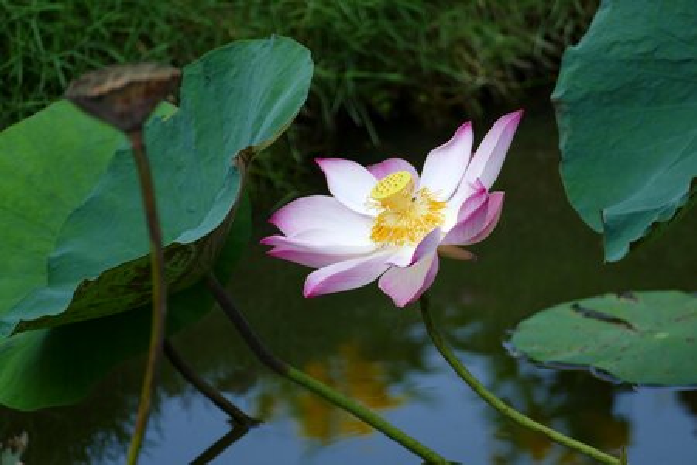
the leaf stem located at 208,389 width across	0.01 m
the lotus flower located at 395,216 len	0.22 m
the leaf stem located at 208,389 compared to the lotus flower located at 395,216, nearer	The lotus flower
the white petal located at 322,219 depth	1.84 m
